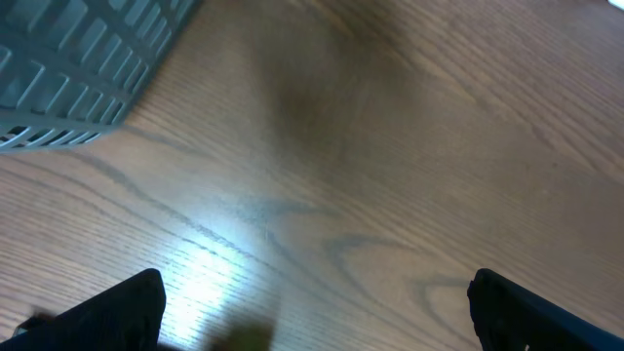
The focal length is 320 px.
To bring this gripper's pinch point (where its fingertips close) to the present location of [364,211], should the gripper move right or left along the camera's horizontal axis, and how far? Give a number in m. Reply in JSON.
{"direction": "right", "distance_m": 0.055}

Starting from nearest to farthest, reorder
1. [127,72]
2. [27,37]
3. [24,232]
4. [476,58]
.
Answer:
[27,37] → [127,72] → [24,232] → [476,58]

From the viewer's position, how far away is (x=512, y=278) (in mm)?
376

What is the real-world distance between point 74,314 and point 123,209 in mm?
279

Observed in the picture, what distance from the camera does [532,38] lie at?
0.376 m

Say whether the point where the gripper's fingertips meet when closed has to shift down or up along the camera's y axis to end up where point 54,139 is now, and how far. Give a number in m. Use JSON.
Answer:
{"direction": "up", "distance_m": 0.058}

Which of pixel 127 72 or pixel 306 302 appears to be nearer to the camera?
pixel 127 72

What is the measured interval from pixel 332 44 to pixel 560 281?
1.294 ft

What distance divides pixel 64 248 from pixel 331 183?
10.62 inches

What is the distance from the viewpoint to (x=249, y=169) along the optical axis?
1.077 ft

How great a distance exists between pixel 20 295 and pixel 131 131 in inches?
7.36

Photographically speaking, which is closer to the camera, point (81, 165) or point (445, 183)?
point (81, 165)

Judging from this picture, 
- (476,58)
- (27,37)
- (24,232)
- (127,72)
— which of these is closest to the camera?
(27,37)

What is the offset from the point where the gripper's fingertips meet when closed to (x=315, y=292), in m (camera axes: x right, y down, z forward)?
(0.002, 0.092, 0.246)

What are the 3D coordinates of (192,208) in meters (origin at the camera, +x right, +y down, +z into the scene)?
(-0.124, 0.033, 0.321)

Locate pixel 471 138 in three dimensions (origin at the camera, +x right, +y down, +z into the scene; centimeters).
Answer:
(18.1, -4.3, 36.5)

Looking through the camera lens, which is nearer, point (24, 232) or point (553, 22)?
point (24, 232)

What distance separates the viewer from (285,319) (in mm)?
337

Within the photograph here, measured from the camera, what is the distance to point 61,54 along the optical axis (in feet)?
0.524

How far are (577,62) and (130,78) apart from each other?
0.493 metres

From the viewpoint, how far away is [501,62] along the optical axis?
1.214 ft

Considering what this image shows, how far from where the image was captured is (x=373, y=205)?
34.9cm

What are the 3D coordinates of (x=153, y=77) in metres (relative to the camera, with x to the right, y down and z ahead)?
(-0.161, -0.098, 0.313)

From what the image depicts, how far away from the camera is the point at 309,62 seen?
33.6 cm

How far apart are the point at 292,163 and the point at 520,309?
277mm

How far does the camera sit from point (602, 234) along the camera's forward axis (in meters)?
0.394

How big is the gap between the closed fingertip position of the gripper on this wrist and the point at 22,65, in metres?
0.163
